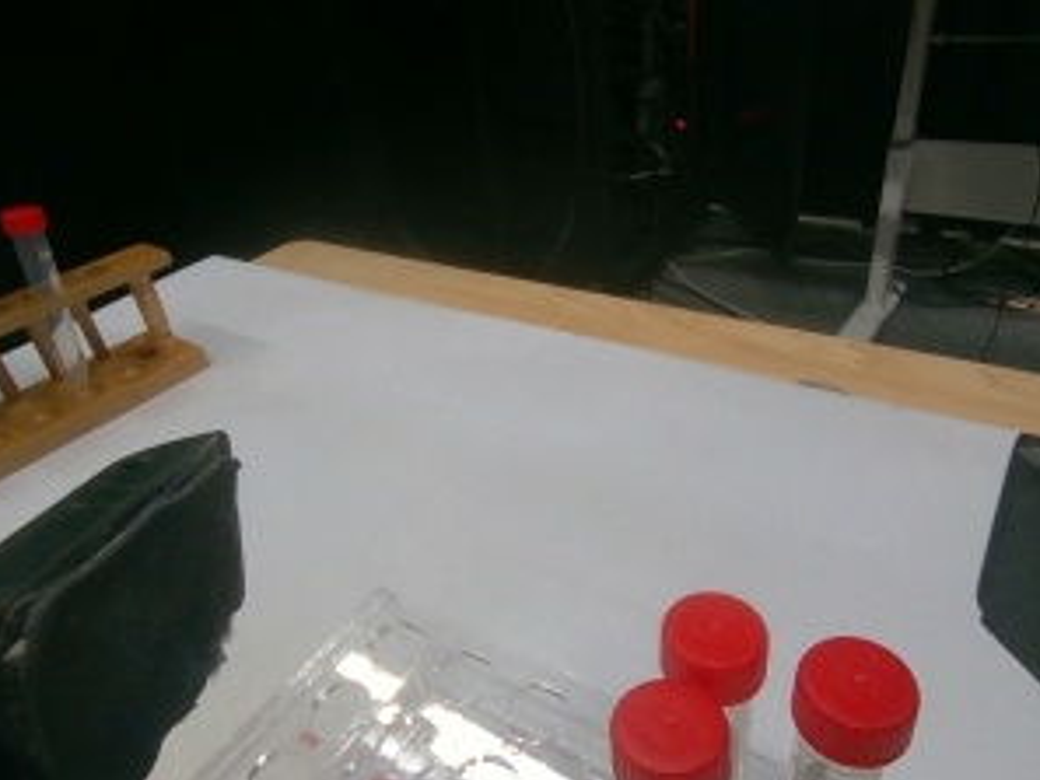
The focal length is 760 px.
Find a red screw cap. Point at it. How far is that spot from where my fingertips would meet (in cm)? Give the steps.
Where the fingertips would meet: pixel (591, 462), depth ≈ 11.2 cm
Red screw cap: pixel (716, 634), depth ≈ 14.6 cm
Forward = object depth − fingertip depth = 14.6 − 11.2 = 3.4 cm
Right of the fingertips ≈ 2.7 cm
Down from the fingertips ≈ 3.5 cm
Total distance = √(forward² + right² + down²) = √(3.4² + 2.7² + 3.5²) = 5.6 cm
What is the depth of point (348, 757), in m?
0.19
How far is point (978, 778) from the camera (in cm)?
24.1
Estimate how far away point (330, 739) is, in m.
0.20
